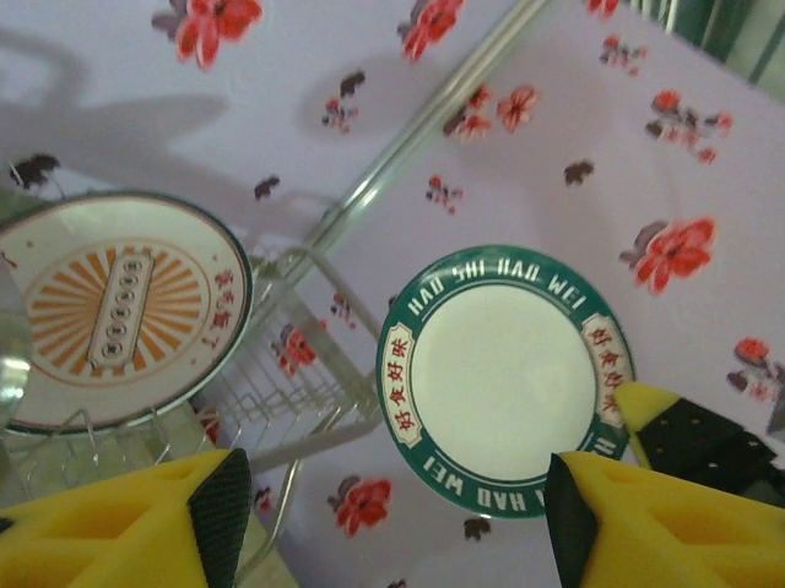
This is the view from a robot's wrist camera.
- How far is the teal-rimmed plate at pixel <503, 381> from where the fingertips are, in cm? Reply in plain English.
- Straight-line range from the fingertips to the teal-rimmed plate at pixel <503, 381>: 24.3 centimetres.
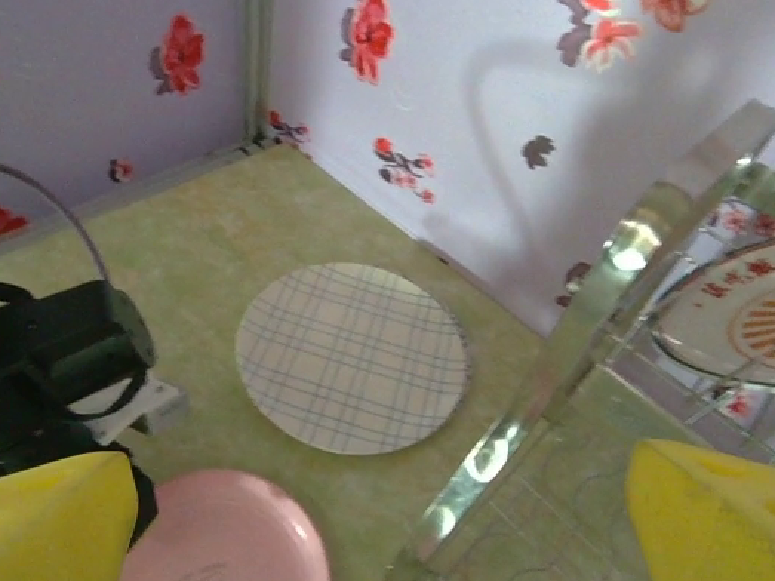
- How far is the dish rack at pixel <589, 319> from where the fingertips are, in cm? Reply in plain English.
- Straight-line range from the fingertips to the dish rack at pixel <589, 319>: 21.7 centimetres.
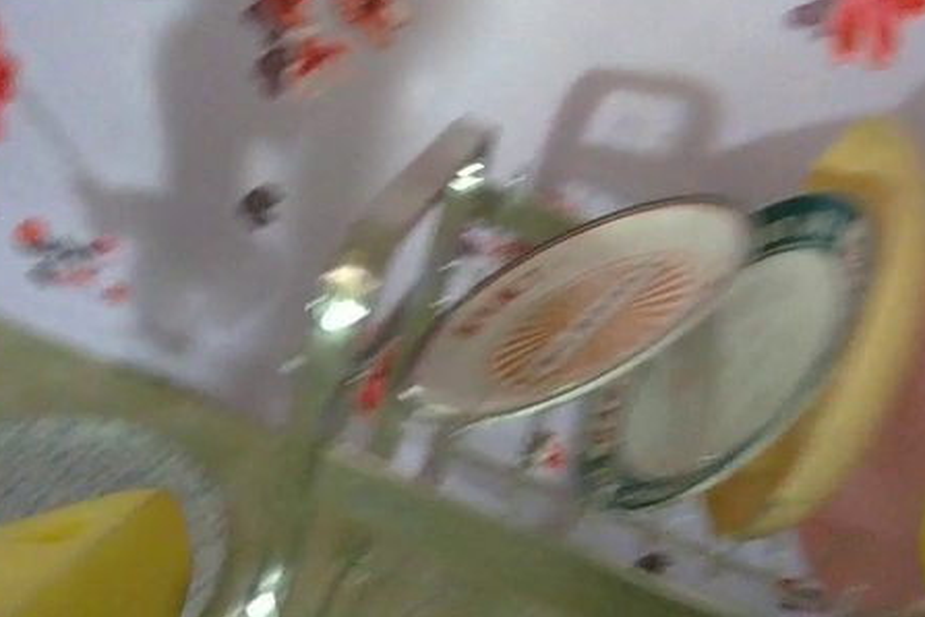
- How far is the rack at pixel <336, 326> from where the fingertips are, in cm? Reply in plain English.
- Straight-line range from the fingertips to the rack at pixel <336, 326>: 23.0 centimetres.
